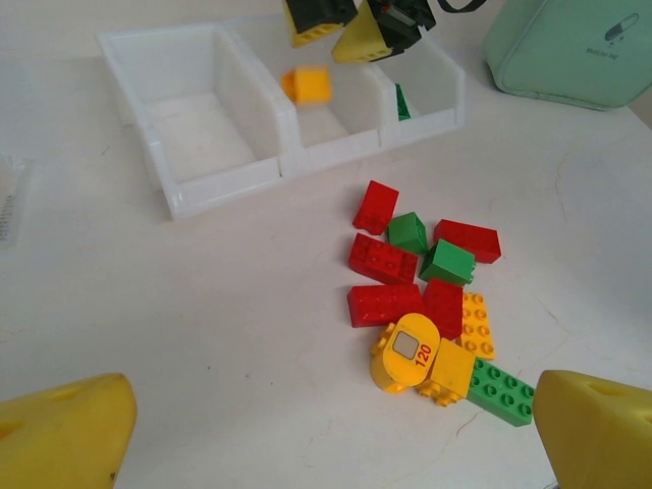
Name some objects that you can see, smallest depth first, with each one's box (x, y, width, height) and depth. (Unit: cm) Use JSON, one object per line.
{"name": "yellow toy block", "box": [417, 338, 59, 68], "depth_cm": 31.2}
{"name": "yellow toy block", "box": [371, 313, 69, 80], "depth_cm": 31.4}
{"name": "green toy block", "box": [467, 359, 68, 68], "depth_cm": 32.8}
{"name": "yellow toy block", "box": [282, 1, 60, 47], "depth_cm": 33.5}
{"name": "red toy block", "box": [347, 284, 78, 44], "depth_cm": 34.5}
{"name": "clear plastic packet", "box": [0, 154, 34, 95], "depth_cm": 35.1}
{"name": "red toy block", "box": [423, 279, 41, 61], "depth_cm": 36.1}
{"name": "yellow toy block", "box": [459, 292, 36, 68], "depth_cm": 36.3}
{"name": "red toy block", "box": [348, 233, 70, 51], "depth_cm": 37.0}
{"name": "green toy block", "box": [419, 239, 57, 47], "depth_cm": 37.3}
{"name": "yellow toy block", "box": [332, 0, 60, 63], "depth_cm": 37.7}
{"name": "red toy block", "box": [352, 180, 46, 55], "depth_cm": 38.5}
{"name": "green toy block", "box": [387, 212, 41, 43], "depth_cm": 38.8}
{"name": "yellow toy block", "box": [281, 66, 51, 40], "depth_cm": 39.1}
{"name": "red toy block", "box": [433, 219, 68, 45], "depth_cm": 40.8}
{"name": "white plastic bin", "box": [98, 15, 366, 203], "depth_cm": 43.6}
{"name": "green toy block", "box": [395, 84, 16, 37], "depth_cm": 48.4}
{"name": "green medicine bag", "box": [483, 0, 169, 110], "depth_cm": 55.7}

